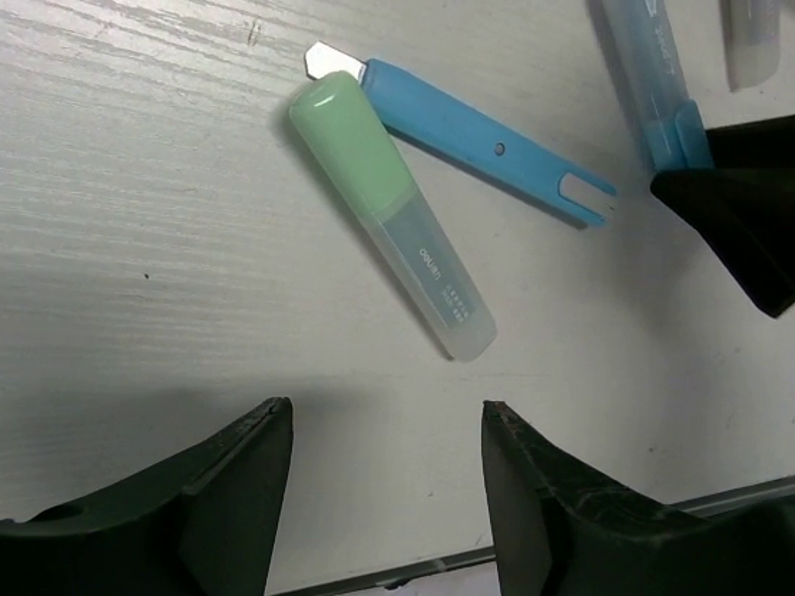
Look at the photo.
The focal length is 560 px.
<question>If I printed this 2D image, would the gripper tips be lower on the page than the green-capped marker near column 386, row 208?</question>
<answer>Yes.</answer>
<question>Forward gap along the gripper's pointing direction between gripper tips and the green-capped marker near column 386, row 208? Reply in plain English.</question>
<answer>Looking down the gripper's axis, the fingertips are behind the green-capped marker near column 386, row 208 by 7.1cm.</answer>
